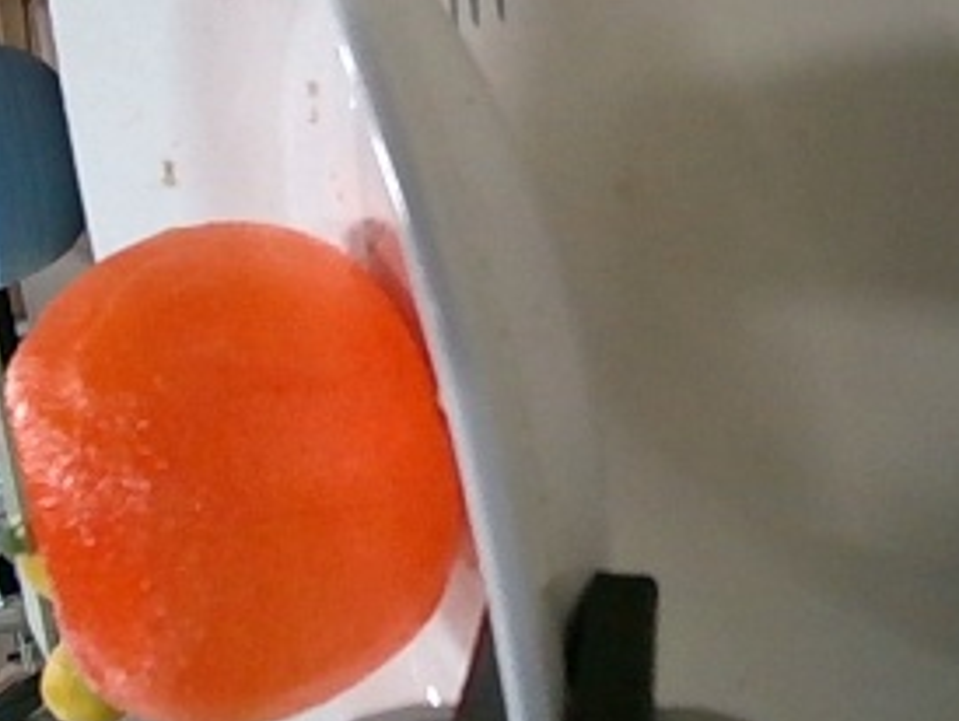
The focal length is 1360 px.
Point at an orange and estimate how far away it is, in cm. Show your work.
Location: (229, 432)
Opposite edges: (177, 233), (296, 708)
Span in pixels = sqrt((296 - 177)^2 + (708 - 233)^2) = 490 px
True span: about 6.5 cm
Depth = focal length * true span / span in pixels = 1360 * 6.5 / 490 = 18.0 cm
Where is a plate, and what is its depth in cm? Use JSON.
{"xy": [260, 64], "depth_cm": 23.7}
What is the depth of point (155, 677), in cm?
17.0
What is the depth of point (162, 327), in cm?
17.5
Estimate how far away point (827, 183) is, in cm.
16.9
